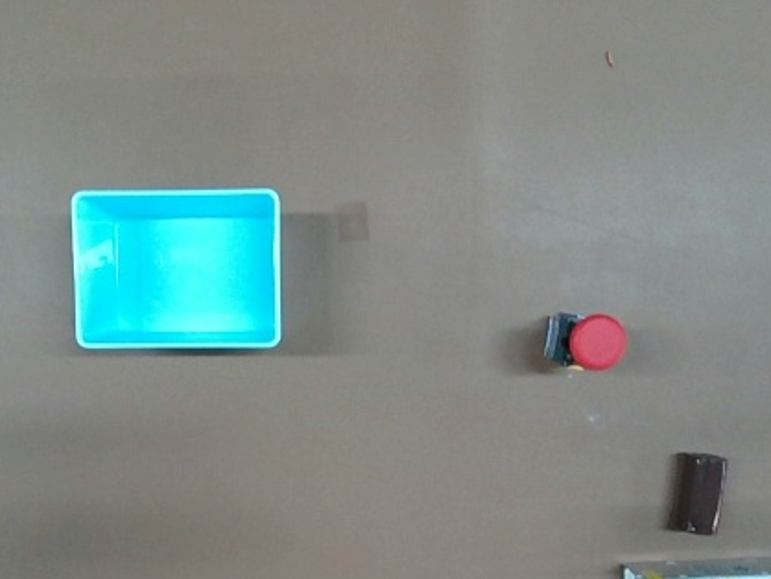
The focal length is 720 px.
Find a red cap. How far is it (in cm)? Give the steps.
Pixel: (600, 336)
Edge pixels: (570, 342), (626, 342)
Span in the image = 626 − 570 = 56 px
Actual span ≈ 3.8 cm
Depth = focal length × actual span ÷ span in the image = 720 × 3.8 ÷ 56 = 48.9 cm
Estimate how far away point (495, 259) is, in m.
0.558
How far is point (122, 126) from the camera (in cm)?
55.2
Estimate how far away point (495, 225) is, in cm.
55.5
